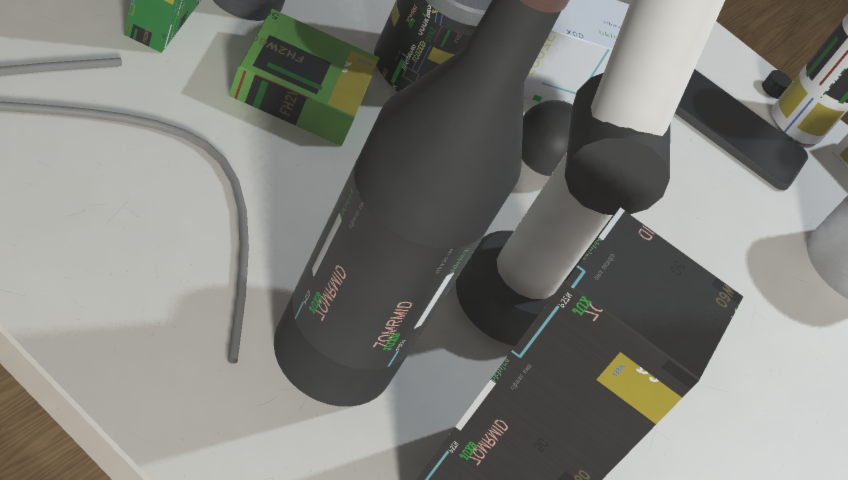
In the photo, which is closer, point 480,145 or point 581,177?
point 480,145

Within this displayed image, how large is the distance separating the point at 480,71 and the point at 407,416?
0.25 meters

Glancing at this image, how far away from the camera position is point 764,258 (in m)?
0.92

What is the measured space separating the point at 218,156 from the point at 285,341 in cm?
15.6

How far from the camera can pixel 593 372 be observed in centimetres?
52.9

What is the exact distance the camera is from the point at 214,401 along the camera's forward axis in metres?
0.65

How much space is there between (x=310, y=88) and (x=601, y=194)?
0.24m

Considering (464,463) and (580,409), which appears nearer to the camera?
(580,409)

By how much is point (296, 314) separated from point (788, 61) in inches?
102.03

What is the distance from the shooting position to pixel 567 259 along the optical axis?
2.344ft

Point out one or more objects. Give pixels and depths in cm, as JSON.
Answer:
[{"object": "box", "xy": [304, 77], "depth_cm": 80.5}, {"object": "cap", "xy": [776, 83], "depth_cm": 106.4}]

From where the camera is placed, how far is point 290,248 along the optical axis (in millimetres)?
741

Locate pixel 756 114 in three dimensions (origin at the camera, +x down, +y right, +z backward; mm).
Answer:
(-111, 294, -1029)

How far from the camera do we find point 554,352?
1.752ft

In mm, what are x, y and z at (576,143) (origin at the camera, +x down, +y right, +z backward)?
(-54, 85, -646)

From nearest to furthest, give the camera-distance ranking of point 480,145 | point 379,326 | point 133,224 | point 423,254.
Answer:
point 480,145, point 423,254, point 379,326, point 133,224

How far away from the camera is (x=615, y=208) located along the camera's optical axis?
66.4 centimetres

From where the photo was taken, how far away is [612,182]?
2.134ft
